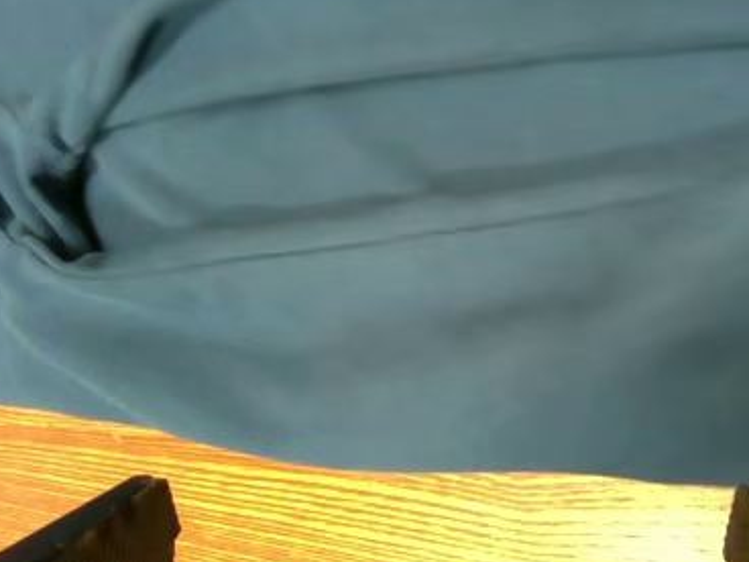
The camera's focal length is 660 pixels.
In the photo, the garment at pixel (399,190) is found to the left of the gripper.
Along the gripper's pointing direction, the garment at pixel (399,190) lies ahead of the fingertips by 17.4cm.
